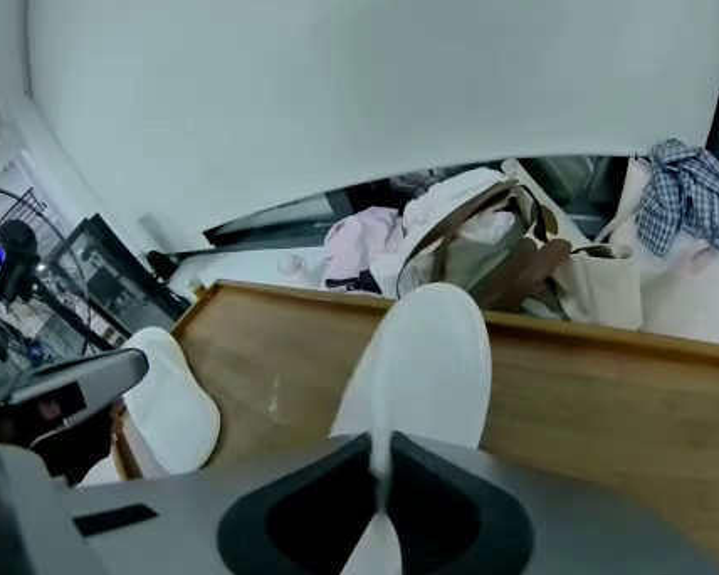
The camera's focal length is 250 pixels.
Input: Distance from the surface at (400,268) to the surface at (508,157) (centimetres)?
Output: Just about 31.1 cm.
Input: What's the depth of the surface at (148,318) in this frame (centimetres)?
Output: I'd estimate 133.9 cm.
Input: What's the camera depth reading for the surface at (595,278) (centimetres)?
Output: Looks like 22.9 cm.
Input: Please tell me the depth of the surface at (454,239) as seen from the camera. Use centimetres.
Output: I'd say 39.8 cm.
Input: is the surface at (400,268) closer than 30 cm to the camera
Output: No
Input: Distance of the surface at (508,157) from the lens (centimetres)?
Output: 42.7 cm or so.
